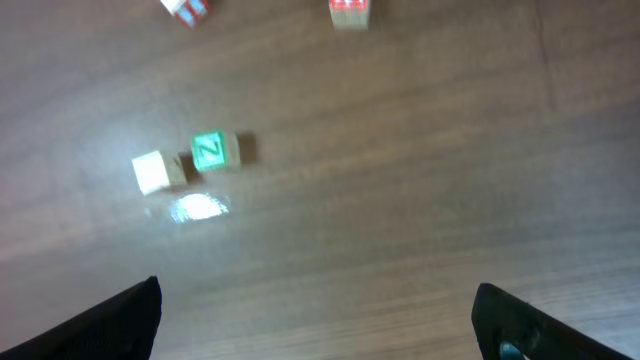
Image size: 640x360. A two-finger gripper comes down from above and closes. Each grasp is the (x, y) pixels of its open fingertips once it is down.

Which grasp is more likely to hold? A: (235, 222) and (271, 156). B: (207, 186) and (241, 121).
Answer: B

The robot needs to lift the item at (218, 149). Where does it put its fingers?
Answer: [[215, 182], [230, 122]]

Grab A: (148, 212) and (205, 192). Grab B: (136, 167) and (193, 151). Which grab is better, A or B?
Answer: B

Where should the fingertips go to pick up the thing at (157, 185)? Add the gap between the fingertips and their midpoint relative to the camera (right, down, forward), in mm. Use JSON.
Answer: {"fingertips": [[161, 208], [179, 139]], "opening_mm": 68, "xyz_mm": [-138, -5, 306]}

